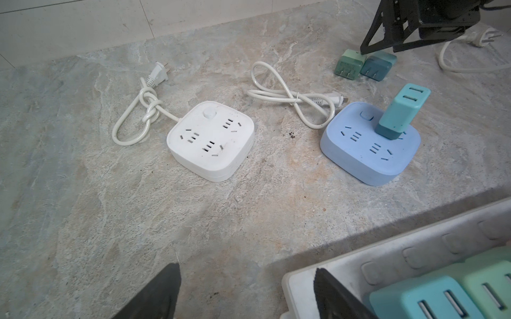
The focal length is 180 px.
Would the teal plug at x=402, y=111 need a longer hook than the blue block at x=378, y=63 to pull it in to the camera? -> no
If the camera moved only as far as the teal plug is away, would it still fall short of the blue block at x=378, y=63? -> yes
From the camera's view, which way, right or left, would the teal plug need to slide to meet the gripper? -> left
For a person standing where the camera is and facing the same way, which hand, right or left, is nearer to the teal plug? -> right
